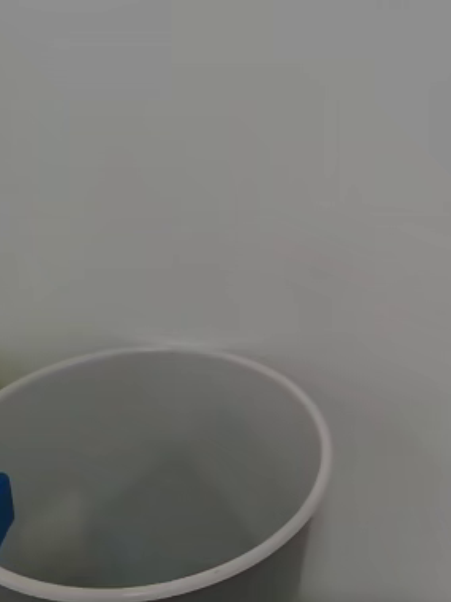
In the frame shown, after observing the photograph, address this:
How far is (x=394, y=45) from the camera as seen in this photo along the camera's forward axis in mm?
335

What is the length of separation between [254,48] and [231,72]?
18 mm

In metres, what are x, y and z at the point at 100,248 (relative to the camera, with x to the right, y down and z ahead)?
(-0.081, -0.034, 0.413)

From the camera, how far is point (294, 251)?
15.44 inches

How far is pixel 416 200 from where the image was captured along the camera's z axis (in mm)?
367

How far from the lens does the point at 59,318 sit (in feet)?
1.446

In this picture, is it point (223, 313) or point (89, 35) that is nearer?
point (89, 35)

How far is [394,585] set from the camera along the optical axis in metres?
0.494

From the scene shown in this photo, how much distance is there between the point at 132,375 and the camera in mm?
430

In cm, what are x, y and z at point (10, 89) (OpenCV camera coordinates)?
(-13.0, -12.7, 37.9)

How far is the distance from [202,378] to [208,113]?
17.3cm

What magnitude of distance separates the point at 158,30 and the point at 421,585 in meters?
0.447

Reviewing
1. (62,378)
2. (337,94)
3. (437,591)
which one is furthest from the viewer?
(437,591)

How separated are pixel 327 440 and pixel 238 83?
206mm

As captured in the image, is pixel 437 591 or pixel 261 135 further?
pixel 437 591

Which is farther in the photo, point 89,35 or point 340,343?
point 340,343

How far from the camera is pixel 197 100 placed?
36.4cm

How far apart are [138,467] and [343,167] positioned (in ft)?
0.829

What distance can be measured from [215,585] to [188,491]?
20.1 cm

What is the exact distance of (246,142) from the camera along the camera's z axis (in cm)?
36.9

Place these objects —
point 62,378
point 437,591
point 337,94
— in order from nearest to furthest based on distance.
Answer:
point 337,94
point 62,378
point 437,591

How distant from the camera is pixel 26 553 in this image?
15.59 inches

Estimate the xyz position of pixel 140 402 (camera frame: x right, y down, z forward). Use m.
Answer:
(-0.059, 0.070, 0.435)
